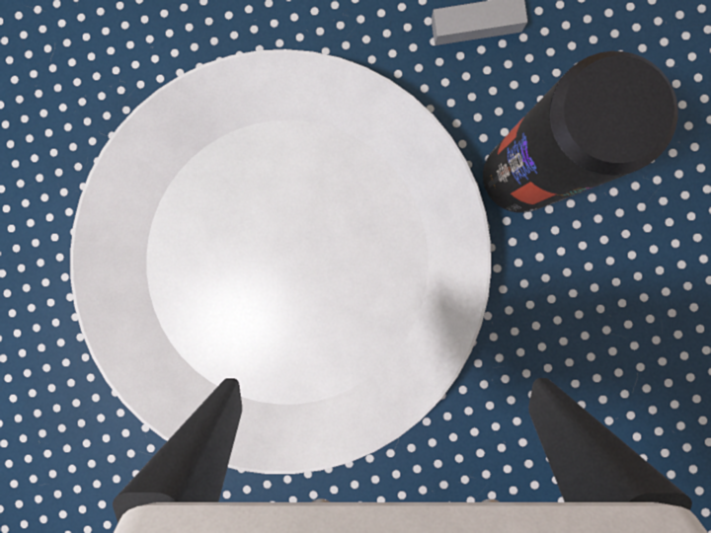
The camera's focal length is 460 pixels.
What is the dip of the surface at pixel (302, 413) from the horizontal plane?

41 deg

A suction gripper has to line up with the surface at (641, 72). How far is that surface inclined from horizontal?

0 deg

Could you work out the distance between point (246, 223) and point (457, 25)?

8.0 inches

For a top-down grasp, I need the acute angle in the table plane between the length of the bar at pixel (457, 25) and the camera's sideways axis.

8 deg

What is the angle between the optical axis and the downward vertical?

3 deg

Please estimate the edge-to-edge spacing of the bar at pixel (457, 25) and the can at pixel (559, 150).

3.0 inches

